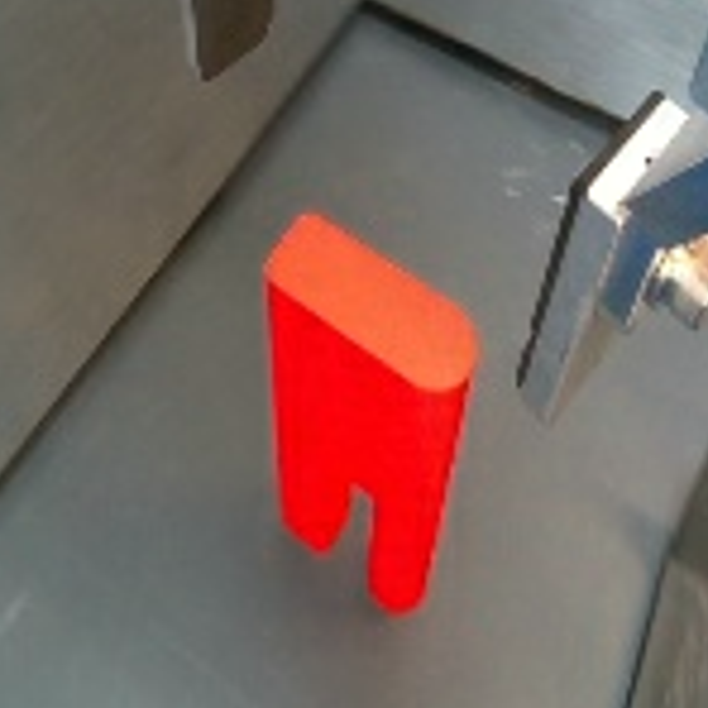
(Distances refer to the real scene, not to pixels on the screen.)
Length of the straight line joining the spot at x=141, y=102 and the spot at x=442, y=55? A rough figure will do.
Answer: 158 mm
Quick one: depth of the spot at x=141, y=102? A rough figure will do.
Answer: 296 mm
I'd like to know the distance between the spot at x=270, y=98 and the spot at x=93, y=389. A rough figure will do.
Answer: 130 mm
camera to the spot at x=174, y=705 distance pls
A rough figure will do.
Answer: 233 mm
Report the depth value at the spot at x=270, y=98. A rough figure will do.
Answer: 341 mm
